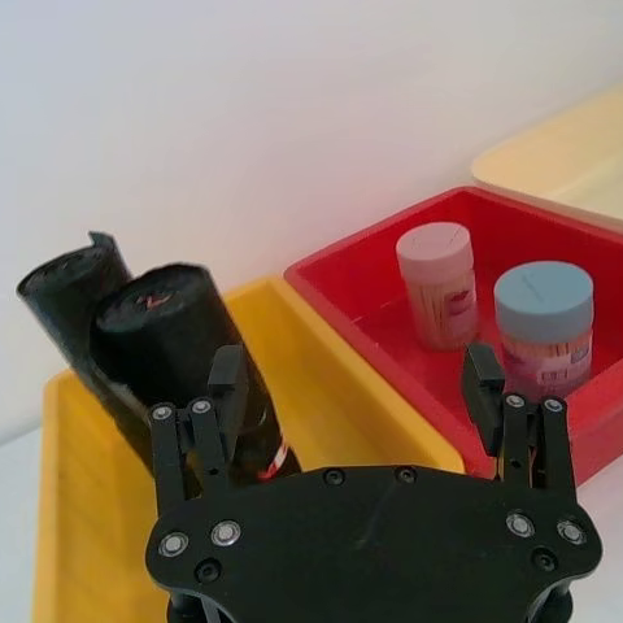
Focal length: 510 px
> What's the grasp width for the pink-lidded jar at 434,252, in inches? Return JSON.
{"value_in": 1.9}
